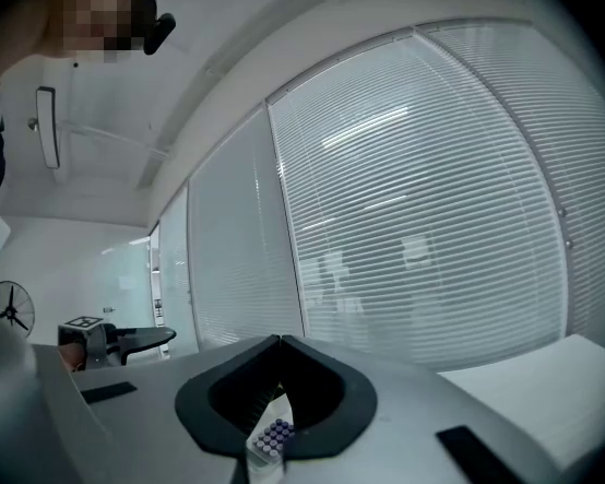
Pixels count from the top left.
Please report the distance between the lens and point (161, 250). Roughly 162.5 centimetres
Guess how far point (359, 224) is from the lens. Roughly 57.7 centimetres
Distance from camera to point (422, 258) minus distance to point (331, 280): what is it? Roughly -14.7 centimetres
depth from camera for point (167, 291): Roughly 144.1 centimetres
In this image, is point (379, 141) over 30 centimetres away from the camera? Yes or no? Yes
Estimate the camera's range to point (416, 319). Roughly 45.2 centimetres
